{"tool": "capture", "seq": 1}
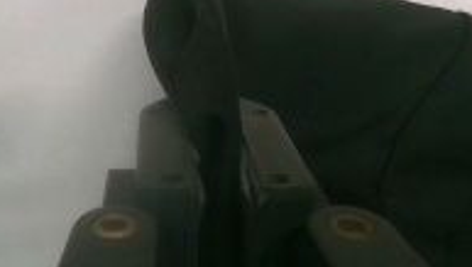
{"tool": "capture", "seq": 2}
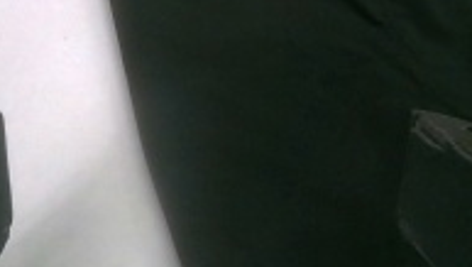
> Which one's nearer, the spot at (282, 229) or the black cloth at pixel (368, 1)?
the spot at (282, 229)
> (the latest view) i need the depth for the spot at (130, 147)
roughly 15.5 cm
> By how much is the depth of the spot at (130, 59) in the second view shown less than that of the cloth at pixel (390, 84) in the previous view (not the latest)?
4.5 cm
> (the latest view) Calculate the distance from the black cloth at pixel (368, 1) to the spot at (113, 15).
roughly 10.4 cm
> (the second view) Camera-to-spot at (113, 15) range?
roughly 17.5 cm
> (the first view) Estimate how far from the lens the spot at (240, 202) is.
roughly 8.8 cm
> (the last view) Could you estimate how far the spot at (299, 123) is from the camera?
roughly 18.1 cm
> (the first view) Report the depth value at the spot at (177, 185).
roughly 8.1 cm
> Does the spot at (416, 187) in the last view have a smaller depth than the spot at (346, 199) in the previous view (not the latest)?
yes
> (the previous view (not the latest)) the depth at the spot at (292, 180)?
roughly 8.3 cm
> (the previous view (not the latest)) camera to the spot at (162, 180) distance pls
roughly 8.1 cm
